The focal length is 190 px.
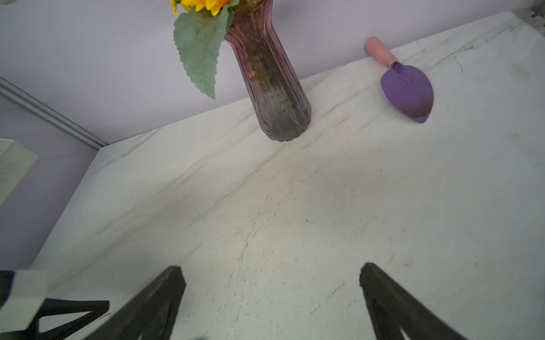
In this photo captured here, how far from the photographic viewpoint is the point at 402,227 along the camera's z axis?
0.769 feet

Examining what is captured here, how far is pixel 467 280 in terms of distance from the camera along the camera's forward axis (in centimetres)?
19.2

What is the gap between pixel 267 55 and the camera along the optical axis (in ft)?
0.861

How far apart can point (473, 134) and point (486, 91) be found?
0.245 feet

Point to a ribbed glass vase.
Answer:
(277,97)

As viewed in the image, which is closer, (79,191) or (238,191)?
(238,191)

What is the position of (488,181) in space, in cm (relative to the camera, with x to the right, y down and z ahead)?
(25.9, 1.7, 22.4)

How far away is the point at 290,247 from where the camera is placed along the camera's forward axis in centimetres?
27.3

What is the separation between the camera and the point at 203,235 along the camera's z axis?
33.8cm

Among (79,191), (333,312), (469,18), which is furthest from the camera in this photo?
(79,191)

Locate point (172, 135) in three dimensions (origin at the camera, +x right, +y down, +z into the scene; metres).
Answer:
(-0.272, -0.081, 0.542)

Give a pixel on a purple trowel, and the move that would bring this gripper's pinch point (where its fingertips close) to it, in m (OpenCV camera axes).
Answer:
[407,94], offset (0.215, -0.155, 0.203)

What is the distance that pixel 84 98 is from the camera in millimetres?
562

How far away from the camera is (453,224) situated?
21.8 centimetres

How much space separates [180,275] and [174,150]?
461 mm

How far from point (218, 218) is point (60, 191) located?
616 millimetres

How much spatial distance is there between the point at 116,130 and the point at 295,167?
0.656m

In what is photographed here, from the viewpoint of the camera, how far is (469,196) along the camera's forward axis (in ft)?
0.735

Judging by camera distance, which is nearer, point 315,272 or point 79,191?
point 315,272
